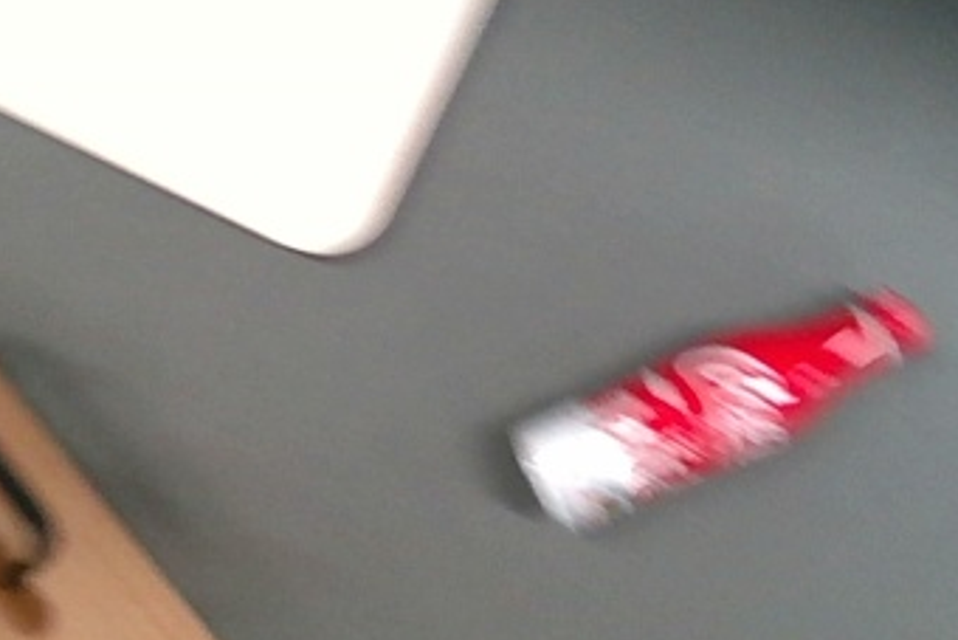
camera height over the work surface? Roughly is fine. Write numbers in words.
Fifty-five centimetres
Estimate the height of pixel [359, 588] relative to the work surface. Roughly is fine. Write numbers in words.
Zero centimetres
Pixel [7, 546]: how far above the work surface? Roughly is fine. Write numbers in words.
Eleven centimetres
